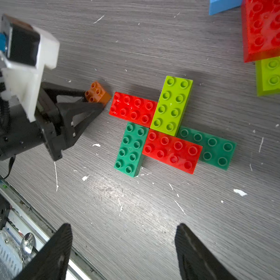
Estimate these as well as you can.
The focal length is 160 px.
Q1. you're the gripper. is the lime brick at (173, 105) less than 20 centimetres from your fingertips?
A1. Yes.

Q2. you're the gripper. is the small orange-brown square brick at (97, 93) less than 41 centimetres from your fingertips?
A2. Yes.

